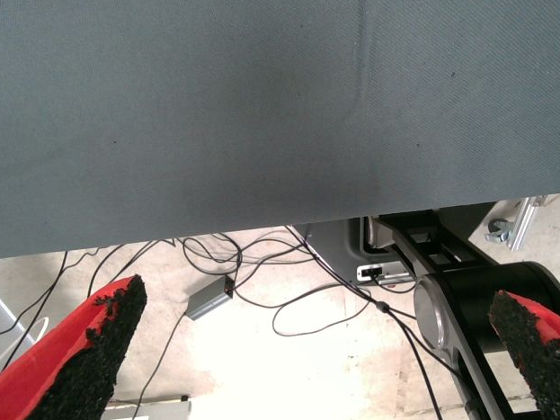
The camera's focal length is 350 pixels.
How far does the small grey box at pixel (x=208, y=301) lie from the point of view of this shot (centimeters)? 135.5
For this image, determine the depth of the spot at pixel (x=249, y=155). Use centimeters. 18.6
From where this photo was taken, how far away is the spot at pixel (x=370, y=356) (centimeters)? 172.5
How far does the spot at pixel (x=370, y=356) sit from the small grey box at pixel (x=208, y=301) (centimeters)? 90.0
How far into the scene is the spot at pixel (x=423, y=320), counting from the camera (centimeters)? 53.7
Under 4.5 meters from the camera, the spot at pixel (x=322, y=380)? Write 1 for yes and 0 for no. 1
